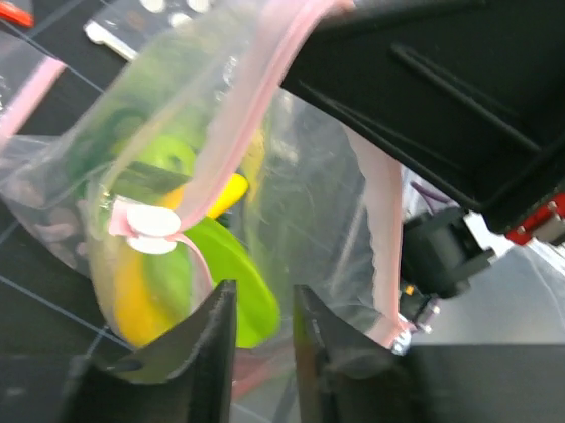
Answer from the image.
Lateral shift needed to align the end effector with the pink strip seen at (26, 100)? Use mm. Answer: left by 223 millimeters
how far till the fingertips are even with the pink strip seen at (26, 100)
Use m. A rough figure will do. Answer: 0.25 meters
